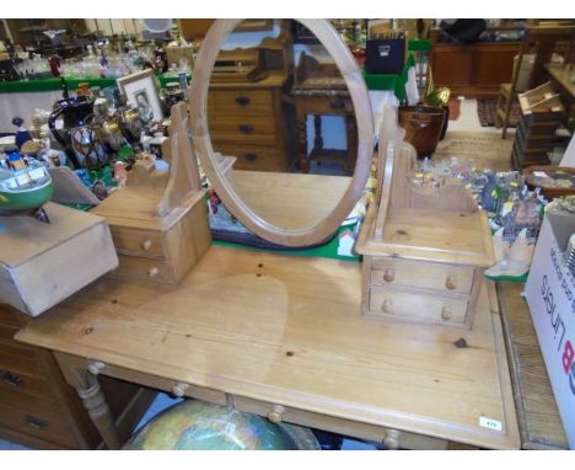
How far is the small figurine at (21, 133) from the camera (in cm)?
123.0
